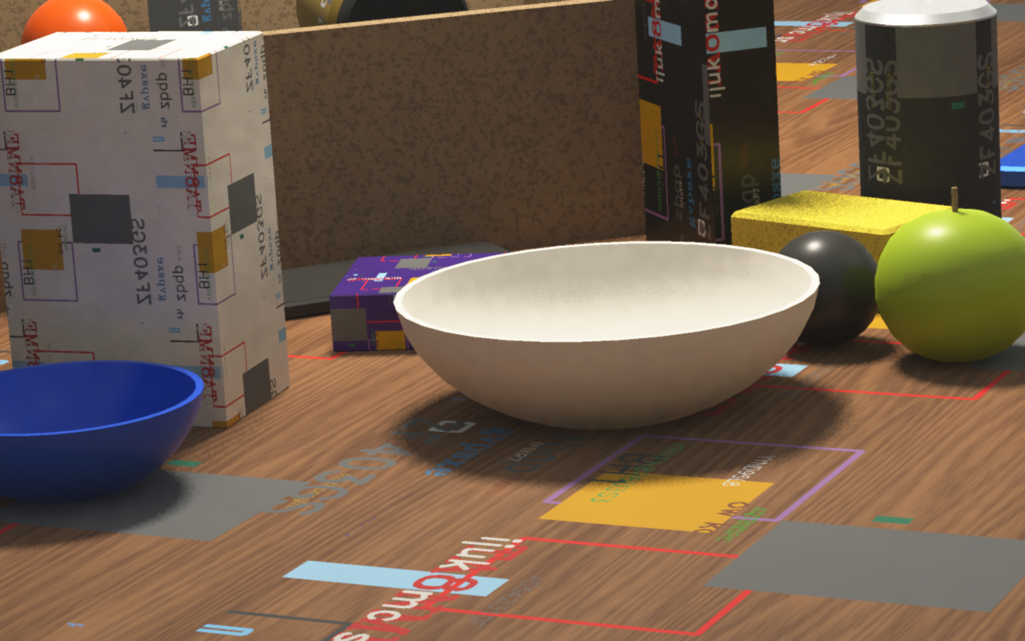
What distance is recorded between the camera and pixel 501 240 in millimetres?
1651

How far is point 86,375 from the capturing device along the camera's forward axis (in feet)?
4.372

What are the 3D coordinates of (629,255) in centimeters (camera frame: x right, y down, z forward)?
(5.0, -2.8, 142.9)

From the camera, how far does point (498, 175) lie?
164.4 cm

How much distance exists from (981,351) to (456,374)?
22.7 cm

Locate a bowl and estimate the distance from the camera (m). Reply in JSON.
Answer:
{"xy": [606, 309], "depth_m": 1.423}

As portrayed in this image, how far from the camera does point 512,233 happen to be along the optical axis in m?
1.652

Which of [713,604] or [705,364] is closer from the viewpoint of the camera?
[713,604]

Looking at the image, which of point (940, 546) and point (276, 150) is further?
point (276, 150)

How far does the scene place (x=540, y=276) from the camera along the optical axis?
1.425 meters

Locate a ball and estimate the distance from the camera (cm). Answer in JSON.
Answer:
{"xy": [838, 287], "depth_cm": 140.4}

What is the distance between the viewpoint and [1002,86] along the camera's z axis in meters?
2.023

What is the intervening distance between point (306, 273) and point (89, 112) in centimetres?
26.8

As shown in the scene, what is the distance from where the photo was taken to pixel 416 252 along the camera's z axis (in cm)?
162.4

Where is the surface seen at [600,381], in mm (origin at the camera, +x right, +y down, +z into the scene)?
(34, 24, 1276)

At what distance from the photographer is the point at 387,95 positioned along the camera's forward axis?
161.9cm

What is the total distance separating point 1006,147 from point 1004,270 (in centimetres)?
48.4

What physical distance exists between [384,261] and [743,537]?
39.0 centimetres

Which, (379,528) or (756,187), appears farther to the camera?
(756,187)
